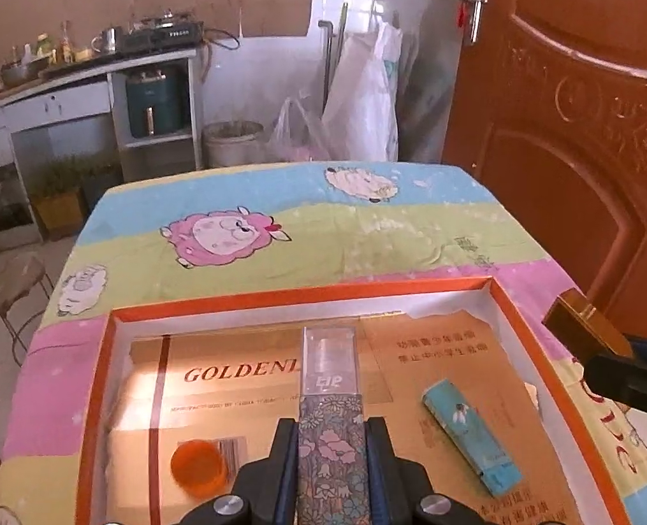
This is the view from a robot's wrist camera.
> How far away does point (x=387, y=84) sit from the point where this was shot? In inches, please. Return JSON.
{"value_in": 50}
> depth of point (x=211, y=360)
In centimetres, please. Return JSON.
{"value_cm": 26}
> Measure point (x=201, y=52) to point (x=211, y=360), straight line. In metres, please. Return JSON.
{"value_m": 1.57}
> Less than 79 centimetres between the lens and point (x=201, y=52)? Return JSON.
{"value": false}
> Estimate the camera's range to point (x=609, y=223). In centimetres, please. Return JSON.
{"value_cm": 54}
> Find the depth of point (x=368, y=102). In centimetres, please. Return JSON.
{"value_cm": 130}
